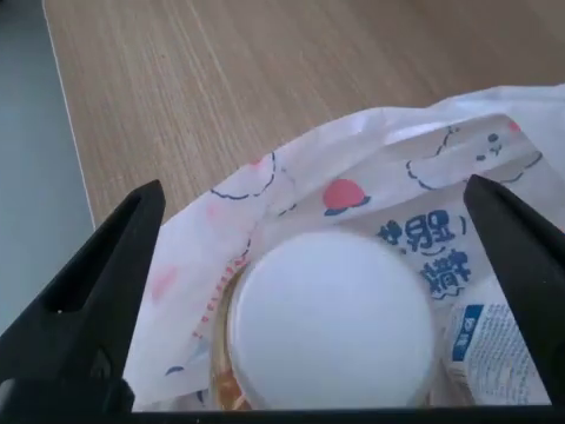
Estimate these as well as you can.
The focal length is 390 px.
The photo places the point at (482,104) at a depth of 22.2 centimetres.
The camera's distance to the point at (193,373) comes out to 21.9 centimetres.
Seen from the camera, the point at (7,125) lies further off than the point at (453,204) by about 90.7 centimetres.
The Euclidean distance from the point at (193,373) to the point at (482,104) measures 22.7 centimetres.
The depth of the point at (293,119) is 30.1 centimetres.
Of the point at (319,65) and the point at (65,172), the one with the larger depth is the point at (65,172).
